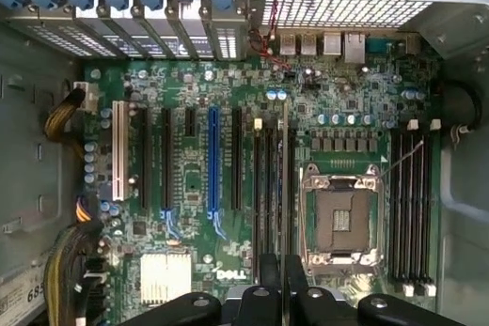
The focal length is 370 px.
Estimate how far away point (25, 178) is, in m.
0.255
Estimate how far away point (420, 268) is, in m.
0.339
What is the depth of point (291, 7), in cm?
23.2
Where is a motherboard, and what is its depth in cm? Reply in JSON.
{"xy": [221, 163], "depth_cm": 33.4}
